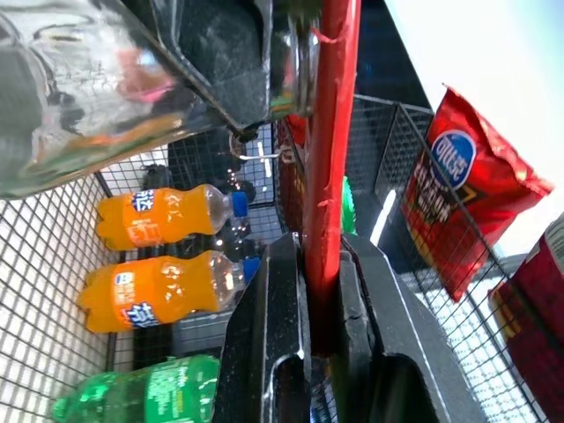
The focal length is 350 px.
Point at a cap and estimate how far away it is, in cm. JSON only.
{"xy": [238, 197], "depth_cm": 39.7}
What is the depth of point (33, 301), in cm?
23.4
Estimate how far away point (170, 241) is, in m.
0.352
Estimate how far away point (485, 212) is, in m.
0.293
